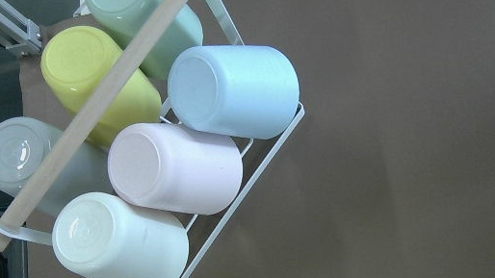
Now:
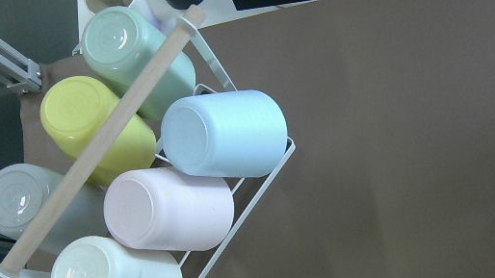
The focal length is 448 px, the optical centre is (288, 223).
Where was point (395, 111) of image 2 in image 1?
[409, 75]
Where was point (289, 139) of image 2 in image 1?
[299, 103]
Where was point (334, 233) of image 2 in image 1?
[344, 201]
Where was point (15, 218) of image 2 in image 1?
[15, 173]
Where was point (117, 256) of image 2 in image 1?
[121, 212]
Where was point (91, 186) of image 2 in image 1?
[93, 146]
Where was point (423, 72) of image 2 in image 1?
[438, 35]
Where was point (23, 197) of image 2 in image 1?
[23, 152]
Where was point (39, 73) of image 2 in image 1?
[38, 35]
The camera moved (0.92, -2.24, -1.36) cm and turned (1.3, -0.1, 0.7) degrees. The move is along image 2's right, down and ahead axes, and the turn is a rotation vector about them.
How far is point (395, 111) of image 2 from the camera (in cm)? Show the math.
In image 1: (409, 75)
Lens distortion: small
Corrected for the turn = (409, 75) rotated by (-1.3, 0.1, -0.7) degrees = (407, 85)
Disparity in y = 85 - 111 = -26 px
Pixels from centre = 85 - 223 = -138 px
Depth = (focal length * move down - pixels from centre * move ahead) / disparity = (448 * (-2.24) - (-138) * (-1.36)) / (-26) = (-1003.52 - 187.68) / (-26) = -1191.2 / (-26) = 45.8 cm
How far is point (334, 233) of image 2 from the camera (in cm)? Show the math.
In image 1: (344, 201)
Lens distortion: small
Corrected for the turn = (344, 201) rotated by (-1.3, 0.1, -0.7) degrees = (345, 210)
Disparity in y = 210 - 233 = -23 px
Pixels from centre = 210 - 223 = -13 px
Depth = (focal length * move down - pixels from centre * move ahead) / disparity = (448 * (-2.24) - (-13) * (-1.36)) / (-23) = (-1003.52 - 17.68) / (-23) = -1021.2 / (-23) = 44.4 cm
